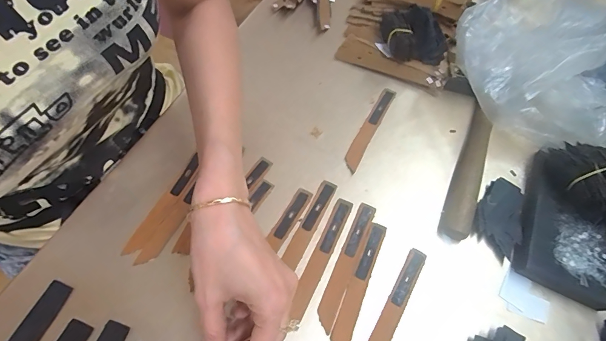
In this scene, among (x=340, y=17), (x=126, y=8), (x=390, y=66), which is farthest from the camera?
(x=340, y=17)

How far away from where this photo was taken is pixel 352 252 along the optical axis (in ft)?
1.09

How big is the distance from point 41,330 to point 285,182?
245 mm

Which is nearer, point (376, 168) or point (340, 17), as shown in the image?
point (376, 168)

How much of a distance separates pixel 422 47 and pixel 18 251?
1.690 feet

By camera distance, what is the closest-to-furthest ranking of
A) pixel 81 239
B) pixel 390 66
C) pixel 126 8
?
pixel 126 8 → pixel 81 239 → pixel 390 66

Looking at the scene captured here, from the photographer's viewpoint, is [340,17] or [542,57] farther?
[340,17]

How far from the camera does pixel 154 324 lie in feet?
0.98

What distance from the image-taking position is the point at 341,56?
0.45 meters

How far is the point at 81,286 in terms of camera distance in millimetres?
310

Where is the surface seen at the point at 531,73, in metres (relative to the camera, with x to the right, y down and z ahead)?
(0.219, -0.093, 0.336)

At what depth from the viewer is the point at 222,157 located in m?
0.27

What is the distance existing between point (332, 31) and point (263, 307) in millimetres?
382

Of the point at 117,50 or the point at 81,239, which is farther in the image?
the point at 81,239

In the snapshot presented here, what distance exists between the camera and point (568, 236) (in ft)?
1.07

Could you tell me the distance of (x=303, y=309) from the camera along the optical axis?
310 millimetres

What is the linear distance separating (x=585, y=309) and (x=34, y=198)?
1.690 feet

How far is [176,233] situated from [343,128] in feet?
0.69

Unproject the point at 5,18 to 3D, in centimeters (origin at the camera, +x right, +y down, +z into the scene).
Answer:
(-14.8, -7.5, 17.4)

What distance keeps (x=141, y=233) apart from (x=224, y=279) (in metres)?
0.14

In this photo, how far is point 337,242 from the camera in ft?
1.11

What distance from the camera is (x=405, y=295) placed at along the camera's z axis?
1.041 ft

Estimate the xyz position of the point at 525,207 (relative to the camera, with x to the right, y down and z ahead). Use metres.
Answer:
(0.220, 0.037, 0.348)
